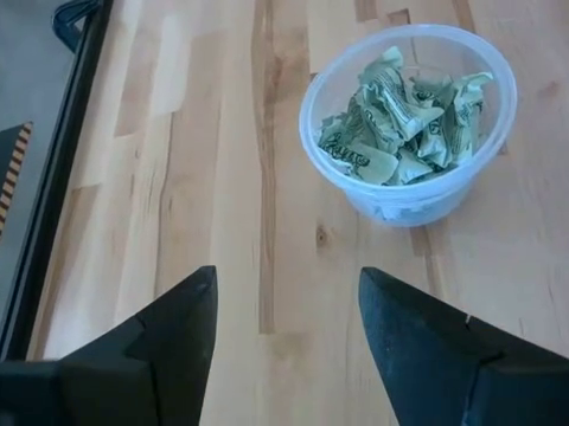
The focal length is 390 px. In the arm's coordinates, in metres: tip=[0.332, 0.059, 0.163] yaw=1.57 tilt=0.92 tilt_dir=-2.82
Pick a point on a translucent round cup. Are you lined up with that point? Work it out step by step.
Translucent round cup: at (442, 47)
Where the gripper would land if lowered vertically: (370, 362)
Error right in the picture: about 0.073 m
Error up in the picture: about 0.146 m
Picture right, in the arm's axes = (cos(yaw), sin(yaw)) = (cos(1.57), sin(1.57)) = (0.001, 1.000)
Picture up, in the arm's axes = (-sin(yaw), cos(yaw)) = (-1.000, 0.001)
Move = error right * picture right + error up * picture up = 0.073 * (0.001, 1.000) + 0.146 * (-1.000, 0.001) = (-0.146, 0.073) m
Goal = tip + move = (0.332, 0.059) + (-0.146, 0.073) = (0.186, 0.132) m
Length of the move = sqrt((-0.146)^2 + 0.073^2) = 0.163 m
Lined up (within 0.02 m)? 0.163 >= 0.02, so no
